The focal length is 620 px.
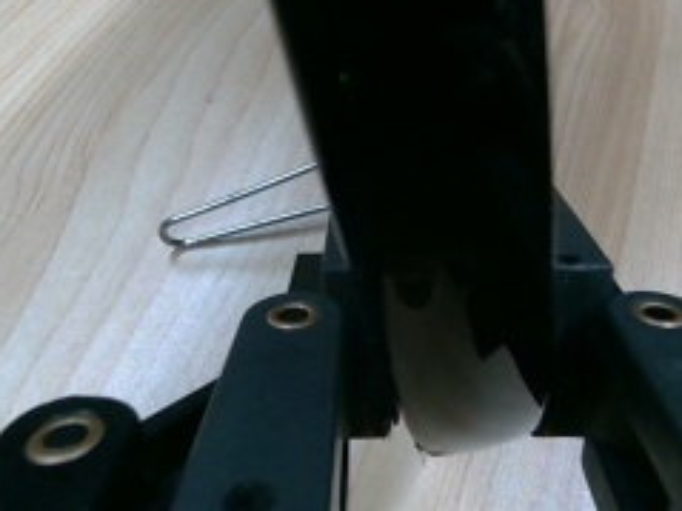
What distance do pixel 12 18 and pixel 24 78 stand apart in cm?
3.9

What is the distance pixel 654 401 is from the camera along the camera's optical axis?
0.063 metres

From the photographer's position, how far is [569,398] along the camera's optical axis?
0.085 meters

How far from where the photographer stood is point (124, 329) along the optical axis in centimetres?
17.8

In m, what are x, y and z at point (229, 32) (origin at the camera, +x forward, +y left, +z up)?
(0.249, 0.044, 0.089)

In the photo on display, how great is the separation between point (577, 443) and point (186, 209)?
13.4 centimetres

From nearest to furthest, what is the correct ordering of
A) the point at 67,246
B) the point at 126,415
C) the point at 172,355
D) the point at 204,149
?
the point at 126,415 → the point at 172,355 → the point at 67,246 → the point at 204,149

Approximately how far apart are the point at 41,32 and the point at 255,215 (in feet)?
0.429

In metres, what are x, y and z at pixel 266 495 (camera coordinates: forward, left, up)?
(0.056, 0.006, -0.021)

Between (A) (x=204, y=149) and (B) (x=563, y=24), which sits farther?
(B) (x=563, y=24)

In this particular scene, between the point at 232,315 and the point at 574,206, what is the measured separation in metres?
0.113

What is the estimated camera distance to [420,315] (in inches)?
2.79

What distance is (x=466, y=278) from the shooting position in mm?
67

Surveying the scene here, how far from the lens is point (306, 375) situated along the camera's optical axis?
0.225ft

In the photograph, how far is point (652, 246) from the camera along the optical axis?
0.186m

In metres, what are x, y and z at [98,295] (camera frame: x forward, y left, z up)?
(0.185, 0.069, -0.011)

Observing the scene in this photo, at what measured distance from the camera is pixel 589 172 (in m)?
0.203

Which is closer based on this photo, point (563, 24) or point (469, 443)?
point (469, 443)

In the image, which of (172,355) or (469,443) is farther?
(172,355)

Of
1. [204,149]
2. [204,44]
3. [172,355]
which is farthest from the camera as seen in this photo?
[204,44]

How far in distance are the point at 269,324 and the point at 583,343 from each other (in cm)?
4.2

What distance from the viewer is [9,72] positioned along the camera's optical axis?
0.240 m

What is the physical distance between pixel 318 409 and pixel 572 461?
113 millimetres
